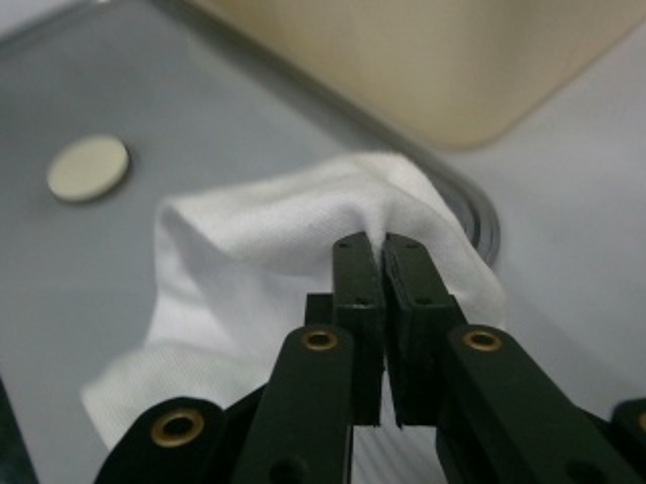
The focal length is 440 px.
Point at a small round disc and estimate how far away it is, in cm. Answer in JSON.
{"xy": [87, 170], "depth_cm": 18.9}
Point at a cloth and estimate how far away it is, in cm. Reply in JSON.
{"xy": [265, 273], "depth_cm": 12.5}
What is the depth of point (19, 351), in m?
0.15
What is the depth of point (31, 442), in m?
0.13
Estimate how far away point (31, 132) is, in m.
0.22
